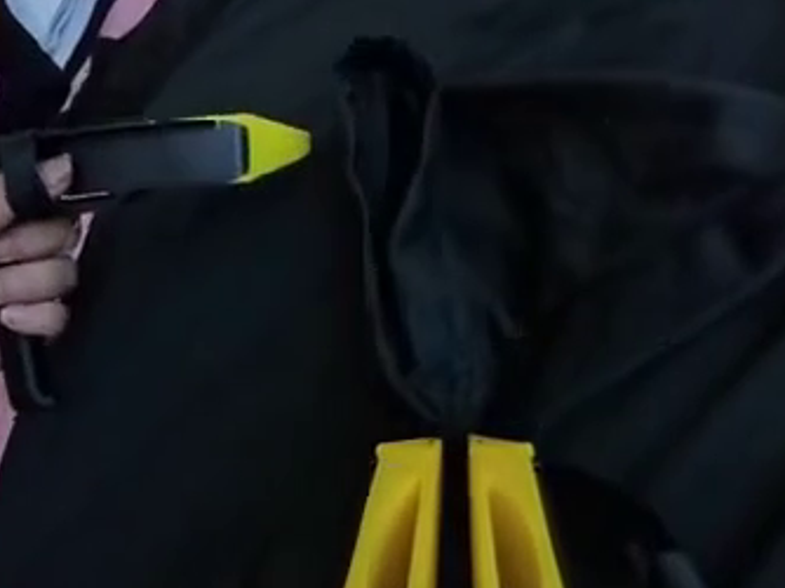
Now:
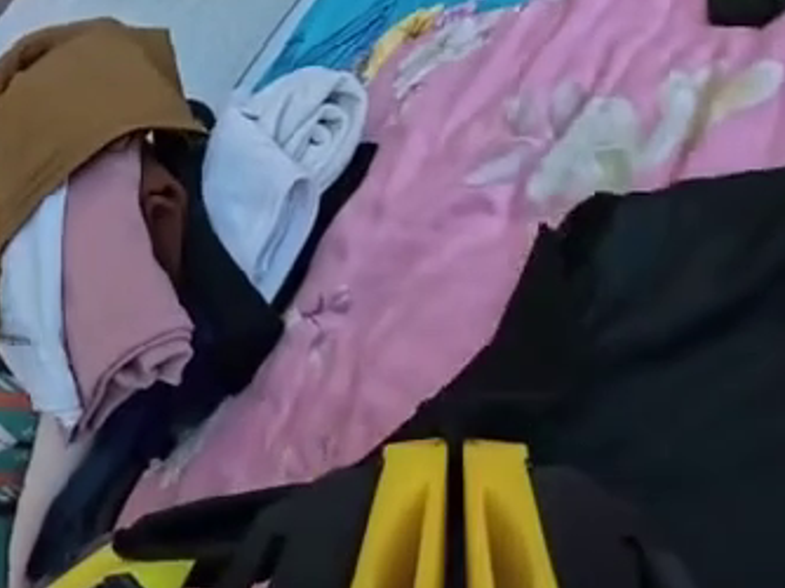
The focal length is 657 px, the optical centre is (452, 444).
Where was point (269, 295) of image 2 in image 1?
[61, 61]
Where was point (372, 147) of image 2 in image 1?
out of view
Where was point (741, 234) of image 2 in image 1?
out of view
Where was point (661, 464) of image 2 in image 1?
out of view
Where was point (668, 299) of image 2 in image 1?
out of view
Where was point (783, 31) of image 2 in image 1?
out of view
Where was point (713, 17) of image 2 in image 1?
out of view
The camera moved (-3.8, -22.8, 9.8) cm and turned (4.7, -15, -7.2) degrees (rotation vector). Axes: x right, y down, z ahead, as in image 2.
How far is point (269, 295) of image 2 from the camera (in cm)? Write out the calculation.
Match in image 1: (61, 61)
Lens distortion: too large to triangulate
Depth ~ 49.6 cm
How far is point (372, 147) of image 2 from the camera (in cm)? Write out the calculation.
Match in image 1: out of view, so can't triangulate
Depth ~ 52.3 cm
